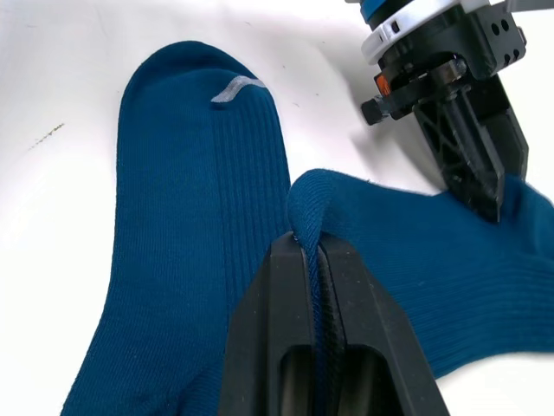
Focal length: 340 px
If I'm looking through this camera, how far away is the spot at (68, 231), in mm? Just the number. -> 140
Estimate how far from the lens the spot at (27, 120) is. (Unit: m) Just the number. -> 0.163
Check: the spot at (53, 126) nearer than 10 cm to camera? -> No
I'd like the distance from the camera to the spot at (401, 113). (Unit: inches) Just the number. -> 7.2
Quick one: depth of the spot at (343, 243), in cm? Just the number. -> 8.2
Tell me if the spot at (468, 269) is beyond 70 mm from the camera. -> Yes
